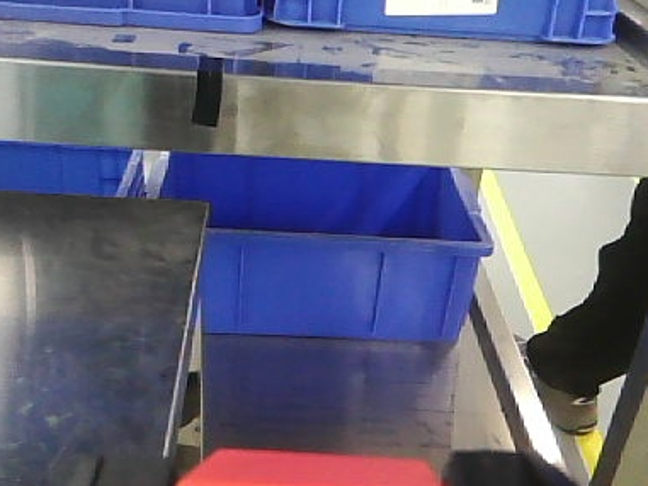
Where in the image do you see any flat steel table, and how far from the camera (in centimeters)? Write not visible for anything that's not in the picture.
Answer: (51, 327), 47.6 cm
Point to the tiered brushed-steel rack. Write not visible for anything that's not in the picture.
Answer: (325, 104)
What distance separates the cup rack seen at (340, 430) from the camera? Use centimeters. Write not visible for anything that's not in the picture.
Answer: not visible
